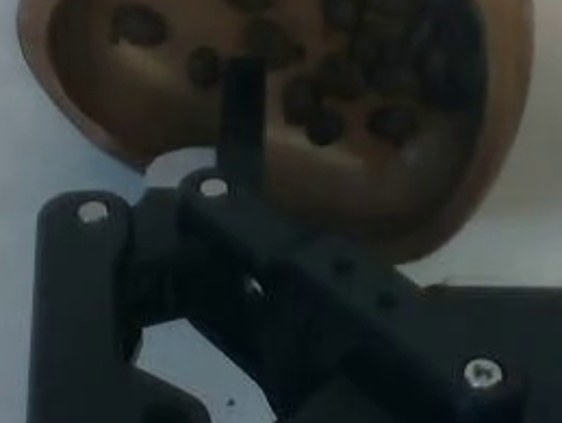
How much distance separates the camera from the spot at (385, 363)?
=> 0.142 meters
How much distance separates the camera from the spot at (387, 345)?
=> 0.141 meters
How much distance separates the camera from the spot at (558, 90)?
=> 0.270 meters
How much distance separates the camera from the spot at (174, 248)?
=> 0.182 meters
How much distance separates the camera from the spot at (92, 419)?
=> 0.145 meters
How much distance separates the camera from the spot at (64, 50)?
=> 0.259 meters
